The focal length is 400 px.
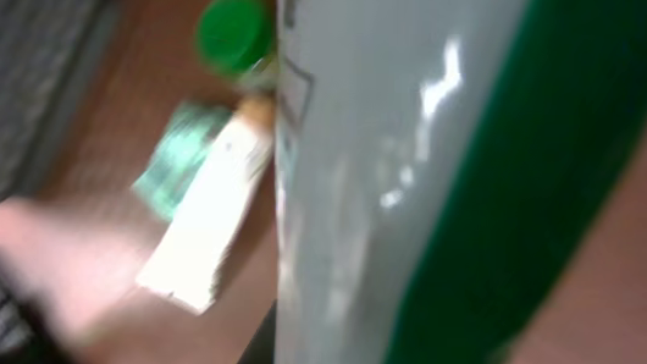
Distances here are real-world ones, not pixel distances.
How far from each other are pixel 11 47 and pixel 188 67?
0.190m

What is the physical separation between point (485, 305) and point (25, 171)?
0.564 metres

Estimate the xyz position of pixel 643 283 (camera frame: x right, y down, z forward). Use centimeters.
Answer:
(22.0, 7.0, 28.0)

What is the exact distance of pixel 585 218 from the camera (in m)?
0.307

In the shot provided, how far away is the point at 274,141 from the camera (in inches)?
14.95

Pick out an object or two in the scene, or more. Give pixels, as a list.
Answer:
- bag (409, 176)

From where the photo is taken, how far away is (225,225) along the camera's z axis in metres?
0.378

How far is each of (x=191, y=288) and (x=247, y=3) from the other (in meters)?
0.273

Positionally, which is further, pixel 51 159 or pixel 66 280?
pixel 51 159

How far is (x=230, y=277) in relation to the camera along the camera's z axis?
1.292 feet

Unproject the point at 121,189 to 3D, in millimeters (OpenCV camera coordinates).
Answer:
(-242, 9, 464)

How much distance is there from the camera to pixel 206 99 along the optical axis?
0.438 meters

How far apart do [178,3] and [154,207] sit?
25.3cm

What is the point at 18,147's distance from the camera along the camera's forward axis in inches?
18.84

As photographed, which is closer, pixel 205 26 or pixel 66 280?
pixel 205 26

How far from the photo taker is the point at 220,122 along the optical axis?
409mm

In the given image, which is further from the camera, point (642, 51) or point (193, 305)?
point (193, 305)

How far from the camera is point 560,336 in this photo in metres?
0.292
